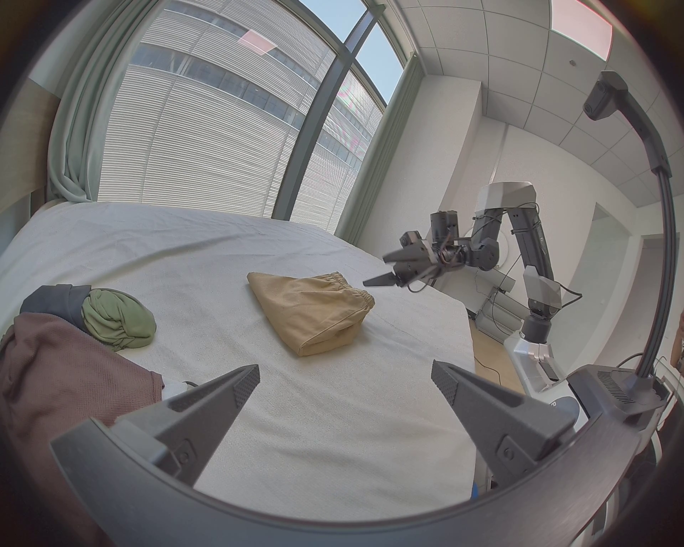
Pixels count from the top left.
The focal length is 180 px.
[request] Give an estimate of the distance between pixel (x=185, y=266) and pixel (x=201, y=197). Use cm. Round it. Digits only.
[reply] 94
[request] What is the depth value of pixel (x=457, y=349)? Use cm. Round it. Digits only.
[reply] 51
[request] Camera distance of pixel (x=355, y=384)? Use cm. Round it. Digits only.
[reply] 28
